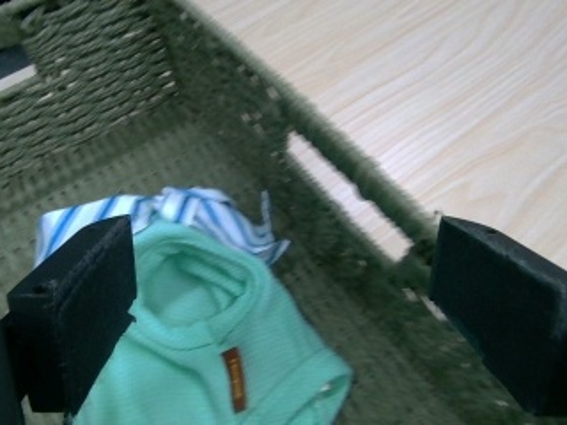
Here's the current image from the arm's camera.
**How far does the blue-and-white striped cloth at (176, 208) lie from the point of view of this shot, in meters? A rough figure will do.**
Close to 0.22m.

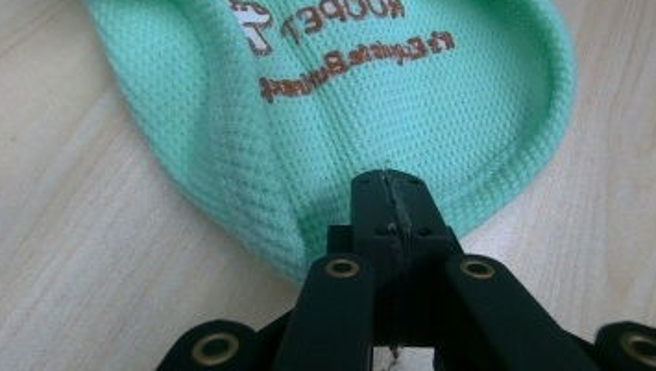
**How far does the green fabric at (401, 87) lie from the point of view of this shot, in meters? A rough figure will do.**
Close to 0.11m.

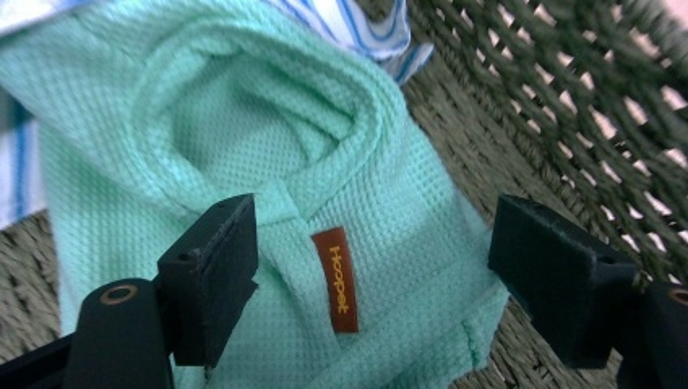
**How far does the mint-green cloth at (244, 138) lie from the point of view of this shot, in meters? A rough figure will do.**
Close to 0.11m.

